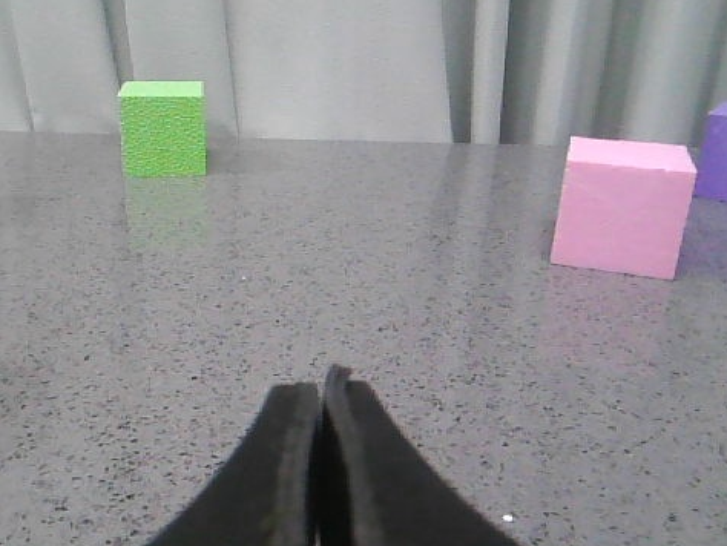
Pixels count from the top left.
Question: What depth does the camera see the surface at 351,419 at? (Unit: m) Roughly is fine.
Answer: I'd estimate 0.10 m.

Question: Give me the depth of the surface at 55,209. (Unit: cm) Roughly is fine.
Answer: 50 cm or so.

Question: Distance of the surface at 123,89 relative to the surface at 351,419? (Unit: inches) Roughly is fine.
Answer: Around 21 in, point to point.

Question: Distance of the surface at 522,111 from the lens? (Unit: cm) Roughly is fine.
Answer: The surface at 522,111 sits about 70 cm away.

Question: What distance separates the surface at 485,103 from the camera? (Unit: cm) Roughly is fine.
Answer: 67 cm from the camera.

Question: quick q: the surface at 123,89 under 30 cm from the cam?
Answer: no

